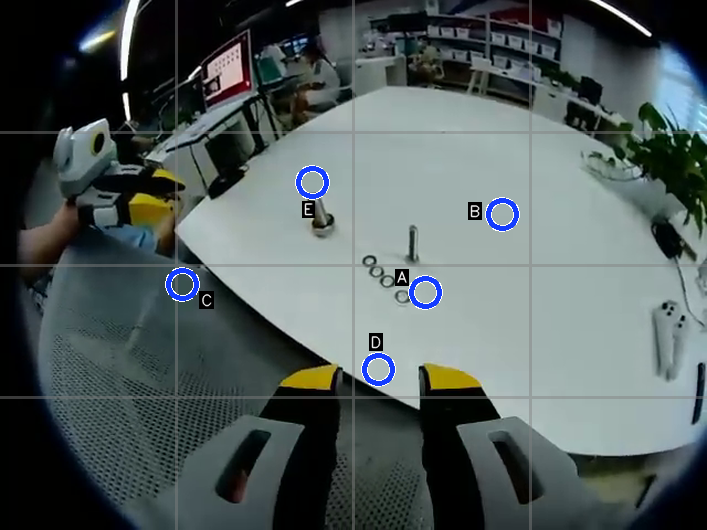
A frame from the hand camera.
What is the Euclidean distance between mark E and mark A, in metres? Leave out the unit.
0.320
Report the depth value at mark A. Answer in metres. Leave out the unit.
0.271
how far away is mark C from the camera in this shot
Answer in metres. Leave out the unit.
0.284
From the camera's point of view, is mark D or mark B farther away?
mark B
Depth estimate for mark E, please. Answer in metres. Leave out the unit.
0.443
